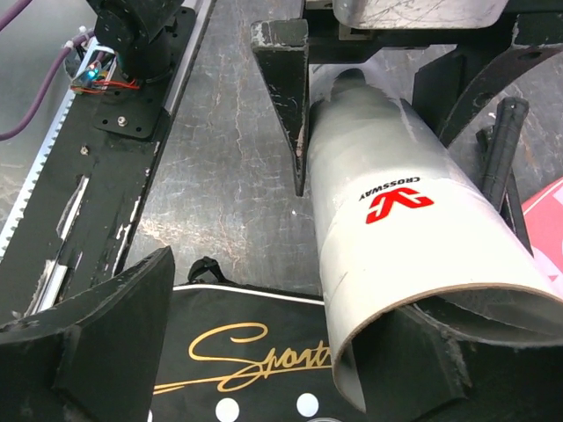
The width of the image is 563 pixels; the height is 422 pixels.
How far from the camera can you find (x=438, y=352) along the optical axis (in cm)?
6.8

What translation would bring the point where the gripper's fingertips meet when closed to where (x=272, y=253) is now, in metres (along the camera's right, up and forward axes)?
(0.000, -0.028, 0.254)

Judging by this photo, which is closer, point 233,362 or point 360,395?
point 360,395

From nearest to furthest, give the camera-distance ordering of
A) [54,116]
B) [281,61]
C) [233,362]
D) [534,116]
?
1. [281,61]
2. [233,362]
3. [54,116]
4. [534,116]

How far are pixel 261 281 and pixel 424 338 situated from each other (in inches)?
12.81

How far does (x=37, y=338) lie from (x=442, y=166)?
122mm

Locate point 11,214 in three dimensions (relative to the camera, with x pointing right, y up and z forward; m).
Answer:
(-0.285, -0.003, 0.384)

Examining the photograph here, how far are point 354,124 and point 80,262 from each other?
329 mm

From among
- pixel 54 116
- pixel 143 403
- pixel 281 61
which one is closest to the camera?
pixel 143 403

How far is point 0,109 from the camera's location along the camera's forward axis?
1.382 ft

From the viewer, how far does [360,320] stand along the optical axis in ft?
0.304

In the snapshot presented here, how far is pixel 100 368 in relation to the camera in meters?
0.078

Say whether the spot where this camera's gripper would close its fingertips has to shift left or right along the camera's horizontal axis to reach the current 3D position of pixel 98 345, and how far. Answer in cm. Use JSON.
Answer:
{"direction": "left", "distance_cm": 2.8}

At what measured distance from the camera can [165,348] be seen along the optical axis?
1.054 feet

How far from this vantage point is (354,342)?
127 mm

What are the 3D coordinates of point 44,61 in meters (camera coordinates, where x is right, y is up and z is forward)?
(-0.291, 0.183, 0.448)

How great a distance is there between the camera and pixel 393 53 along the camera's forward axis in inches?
20.33

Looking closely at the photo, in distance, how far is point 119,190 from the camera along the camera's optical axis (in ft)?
1.334

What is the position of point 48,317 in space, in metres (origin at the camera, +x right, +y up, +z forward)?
(-0.050, -0.023, 0.079)

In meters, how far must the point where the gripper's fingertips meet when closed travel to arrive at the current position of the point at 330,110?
0.090

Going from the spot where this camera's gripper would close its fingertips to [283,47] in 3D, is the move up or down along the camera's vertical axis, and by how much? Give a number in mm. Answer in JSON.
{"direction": "up", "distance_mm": 77}

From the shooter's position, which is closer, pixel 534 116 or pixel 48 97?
pixel 48 97

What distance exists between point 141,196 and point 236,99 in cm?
16.4

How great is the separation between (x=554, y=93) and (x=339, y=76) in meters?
0.436

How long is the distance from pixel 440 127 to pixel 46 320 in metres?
0.186

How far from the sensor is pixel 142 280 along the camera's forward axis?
0.346ft

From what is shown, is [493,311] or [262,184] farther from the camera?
[262,184]
